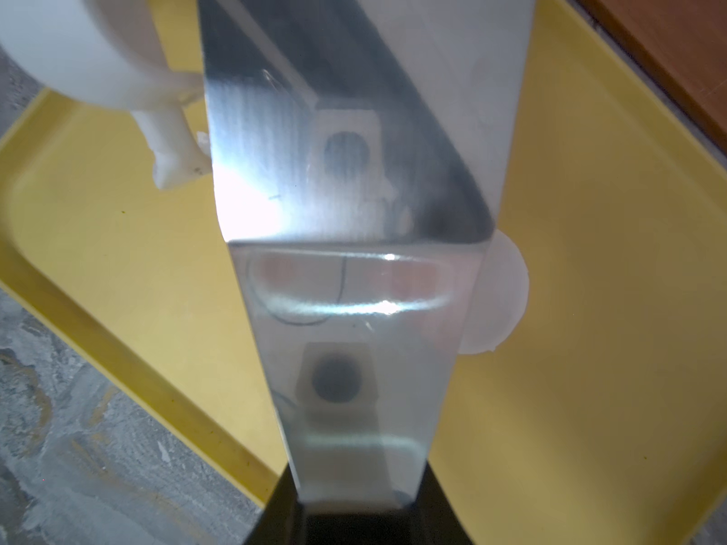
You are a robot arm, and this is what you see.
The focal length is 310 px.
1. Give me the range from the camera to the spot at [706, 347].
about 17.4 cm
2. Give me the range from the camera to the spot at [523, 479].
about 17.1 cm
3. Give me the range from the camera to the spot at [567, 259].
about 16.7 cm
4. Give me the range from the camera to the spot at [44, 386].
about 15.4 cm
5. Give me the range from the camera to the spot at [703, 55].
about 16.7 cm
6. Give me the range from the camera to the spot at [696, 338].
about 17.4 cm
